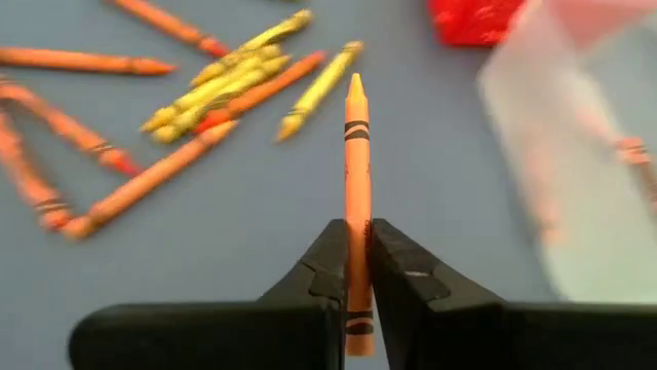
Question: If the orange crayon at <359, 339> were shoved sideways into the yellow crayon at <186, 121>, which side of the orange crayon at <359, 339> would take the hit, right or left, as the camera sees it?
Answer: left

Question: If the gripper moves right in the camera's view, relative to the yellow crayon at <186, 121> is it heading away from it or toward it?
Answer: away from it

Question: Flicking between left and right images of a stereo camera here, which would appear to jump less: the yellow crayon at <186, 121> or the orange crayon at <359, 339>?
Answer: the yellow crayon

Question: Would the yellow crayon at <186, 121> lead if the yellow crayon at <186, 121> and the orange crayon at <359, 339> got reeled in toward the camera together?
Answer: no

